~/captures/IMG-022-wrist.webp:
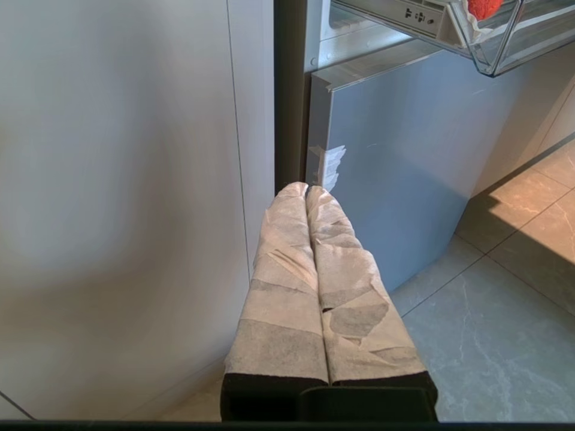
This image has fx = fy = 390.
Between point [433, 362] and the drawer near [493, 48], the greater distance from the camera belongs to point [433, 362].
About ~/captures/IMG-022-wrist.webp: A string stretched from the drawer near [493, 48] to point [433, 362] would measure 35 in.
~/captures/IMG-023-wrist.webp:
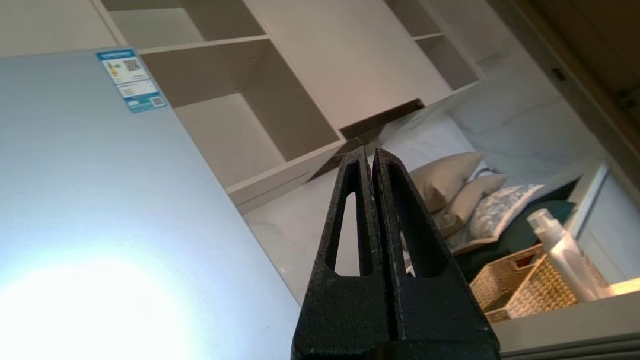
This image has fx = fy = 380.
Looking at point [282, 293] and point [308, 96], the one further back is point [308, 96].
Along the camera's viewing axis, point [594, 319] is 18 in out.
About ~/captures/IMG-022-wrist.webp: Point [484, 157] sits 42 in from the camera.
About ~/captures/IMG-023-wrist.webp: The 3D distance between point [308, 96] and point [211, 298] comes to 32 in.
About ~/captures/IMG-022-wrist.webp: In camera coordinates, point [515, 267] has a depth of 54 in.
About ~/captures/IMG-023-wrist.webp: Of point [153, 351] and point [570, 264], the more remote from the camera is point [570, 264].
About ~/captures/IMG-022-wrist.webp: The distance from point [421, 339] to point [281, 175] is 28 in.
